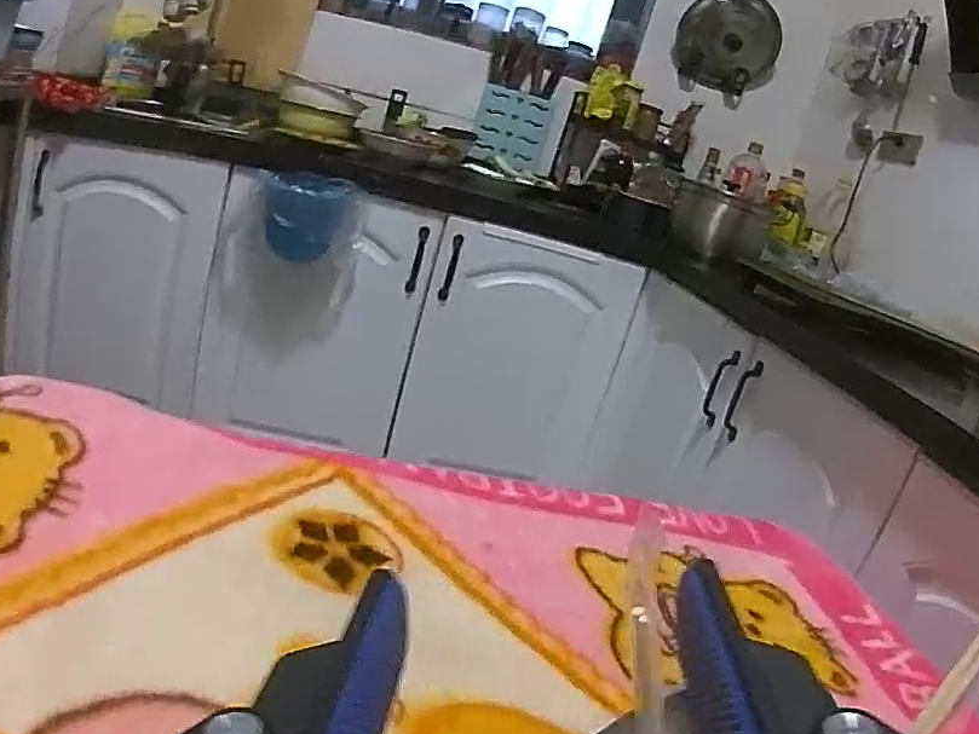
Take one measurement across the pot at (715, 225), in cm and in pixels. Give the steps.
True size ≈ 20.4 cm
Edges: (673, 211), (765, 242)
Size in pixels = √((765 − 673)² + (242 − 211)²) = 97 px
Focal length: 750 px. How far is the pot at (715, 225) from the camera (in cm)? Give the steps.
Depth = focal length × true size ÷ size in pixels = 750 × 20.4 ÷ 97 = 157.7 cm
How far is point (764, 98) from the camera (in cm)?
188.6
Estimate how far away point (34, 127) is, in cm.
108.9
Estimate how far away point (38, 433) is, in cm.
46.2
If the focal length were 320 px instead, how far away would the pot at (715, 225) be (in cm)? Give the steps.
Depth = focal length × true size ÷ size in pixels = 320 × 20.4 ÷ 97 = 67.3 cm
